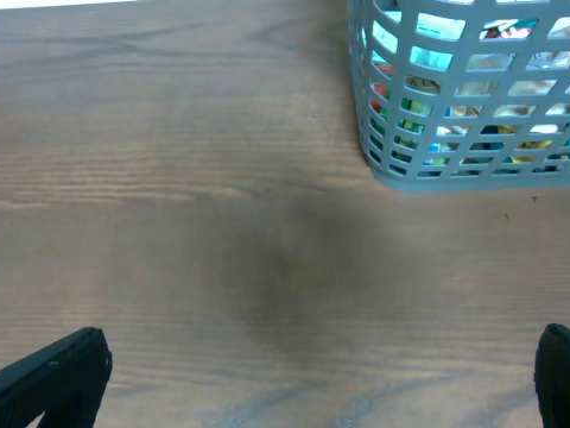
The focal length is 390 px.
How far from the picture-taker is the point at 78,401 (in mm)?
78

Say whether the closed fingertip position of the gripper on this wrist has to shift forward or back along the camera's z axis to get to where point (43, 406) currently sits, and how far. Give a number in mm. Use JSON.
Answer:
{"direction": "back", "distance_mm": 22}

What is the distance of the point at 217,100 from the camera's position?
0.478 metres

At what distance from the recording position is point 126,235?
0.397 metres

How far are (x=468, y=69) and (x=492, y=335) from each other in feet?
0.754

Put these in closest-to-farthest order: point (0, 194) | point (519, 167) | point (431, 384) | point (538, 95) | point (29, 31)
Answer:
point (538, 95) < point (431, 384) < point (519, 167) < point (0, 194) < point (29, 31)

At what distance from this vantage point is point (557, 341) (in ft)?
0.258

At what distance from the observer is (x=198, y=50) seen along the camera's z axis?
0.522m

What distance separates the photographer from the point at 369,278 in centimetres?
36.2

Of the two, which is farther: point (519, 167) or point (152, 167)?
point (152, 167)

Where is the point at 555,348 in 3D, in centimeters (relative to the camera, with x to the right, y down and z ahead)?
(5.6, 2.8, 7.8)

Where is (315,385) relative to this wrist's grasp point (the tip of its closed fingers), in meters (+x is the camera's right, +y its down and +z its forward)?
(0.025, 0.110, 0.227)

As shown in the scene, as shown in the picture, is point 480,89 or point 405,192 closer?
point 480,89

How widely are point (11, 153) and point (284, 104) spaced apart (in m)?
0.329

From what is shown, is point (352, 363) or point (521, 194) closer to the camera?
point (352, 363)

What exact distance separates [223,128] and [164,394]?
0.286 meters

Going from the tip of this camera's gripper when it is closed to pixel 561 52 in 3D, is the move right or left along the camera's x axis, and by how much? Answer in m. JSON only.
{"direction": "right", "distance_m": 0.162}

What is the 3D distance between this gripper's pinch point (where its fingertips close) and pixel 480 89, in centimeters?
23.4

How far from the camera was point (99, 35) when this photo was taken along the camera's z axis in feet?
1.804

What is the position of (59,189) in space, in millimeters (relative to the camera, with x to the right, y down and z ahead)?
(-249, -27, 429)

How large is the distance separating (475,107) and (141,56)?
1.433 ft

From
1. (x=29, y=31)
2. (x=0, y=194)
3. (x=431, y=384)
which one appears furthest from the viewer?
(x=29, y=31)

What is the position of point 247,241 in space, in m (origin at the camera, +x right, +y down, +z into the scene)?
(-0.037, 0.028, 0.387)

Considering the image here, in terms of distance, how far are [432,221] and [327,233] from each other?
0.107m

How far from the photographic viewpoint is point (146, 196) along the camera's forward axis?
0.418m

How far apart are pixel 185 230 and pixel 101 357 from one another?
1.040 feet

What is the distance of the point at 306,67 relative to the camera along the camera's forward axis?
49.7 centimetres
